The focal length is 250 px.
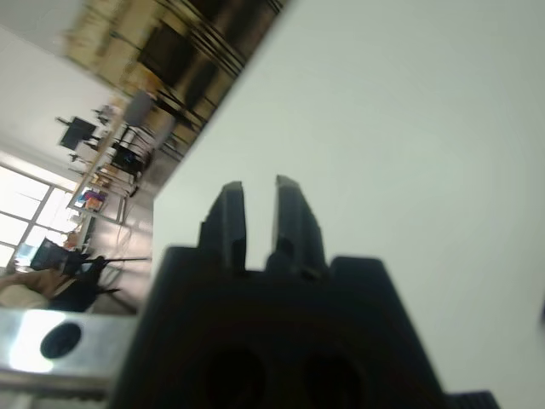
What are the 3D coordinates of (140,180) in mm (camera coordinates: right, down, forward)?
(-1785, -387, 3822)

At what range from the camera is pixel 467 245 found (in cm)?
18.5

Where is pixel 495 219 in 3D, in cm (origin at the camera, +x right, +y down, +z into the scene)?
(17.1, 1.0, 17.8)

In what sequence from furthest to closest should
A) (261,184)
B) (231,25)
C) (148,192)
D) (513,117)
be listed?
(148,192), (231,25), (261,184), (513,117)

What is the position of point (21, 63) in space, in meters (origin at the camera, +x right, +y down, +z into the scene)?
(-2.939, -1.774, 3.024)

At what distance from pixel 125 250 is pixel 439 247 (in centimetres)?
336.6

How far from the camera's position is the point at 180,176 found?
719 millimetres

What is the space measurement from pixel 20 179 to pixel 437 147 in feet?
18.115

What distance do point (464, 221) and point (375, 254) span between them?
72mm

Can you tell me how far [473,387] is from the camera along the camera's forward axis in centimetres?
15.2

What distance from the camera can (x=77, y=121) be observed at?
3259mm

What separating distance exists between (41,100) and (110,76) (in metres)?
1.720

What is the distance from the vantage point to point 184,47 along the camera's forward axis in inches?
87.39

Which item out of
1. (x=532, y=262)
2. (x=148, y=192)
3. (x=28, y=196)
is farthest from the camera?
(x=28, y=196)

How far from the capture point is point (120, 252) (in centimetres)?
317.0

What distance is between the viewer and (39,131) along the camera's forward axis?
3587mm

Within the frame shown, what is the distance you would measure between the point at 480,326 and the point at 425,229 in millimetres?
77

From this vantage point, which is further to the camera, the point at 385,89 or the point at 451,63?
the point at 385,89

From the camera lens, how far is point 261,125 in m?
0.483

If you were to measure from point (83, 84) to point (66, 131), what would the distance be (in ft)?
2.230

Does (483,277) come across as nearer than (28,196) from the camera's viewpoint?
Yes

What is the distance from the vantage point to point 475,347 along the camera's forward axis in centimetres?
16.0

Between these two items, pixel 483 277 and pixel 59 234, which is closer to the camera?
pixel 483 277
